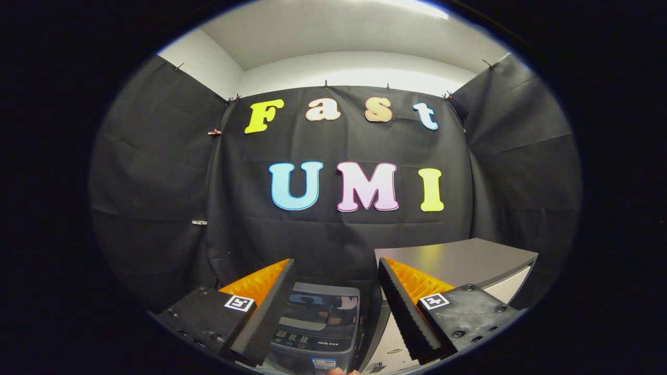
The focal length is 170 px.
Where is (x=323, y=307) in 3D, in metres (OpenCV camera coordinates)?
(-0.047, 0.420, 0.440)

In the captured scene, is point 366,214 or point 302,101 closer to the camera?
point 366,214

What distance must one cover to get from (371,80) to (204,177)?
4.818 feet

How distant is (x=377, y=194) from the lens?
94.8cm

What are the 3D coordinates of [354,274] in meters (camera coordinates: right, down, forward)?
(0.091, 0.508, 0.849)

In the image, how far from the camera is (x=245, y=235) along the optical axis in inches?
34.60

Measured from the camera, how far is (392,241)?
2.938ft

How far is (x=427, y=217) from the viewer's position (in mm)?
916

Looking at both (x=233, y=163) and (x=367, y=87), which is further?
(x=367, y=87)

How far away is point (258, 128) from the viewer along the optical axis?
0.983m

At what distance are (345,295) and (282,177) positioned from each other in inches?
30.05

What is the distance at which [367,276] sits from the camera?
2.774 feet

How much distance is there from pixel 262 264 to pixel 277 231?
26.0cm

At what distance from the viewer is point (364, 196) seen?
941 mm

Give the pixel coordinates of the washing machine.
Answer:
[318, 323]

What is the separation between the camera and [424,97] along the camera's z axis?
3.310 feet

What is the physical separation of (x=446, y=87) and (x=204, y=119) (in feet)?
6.298
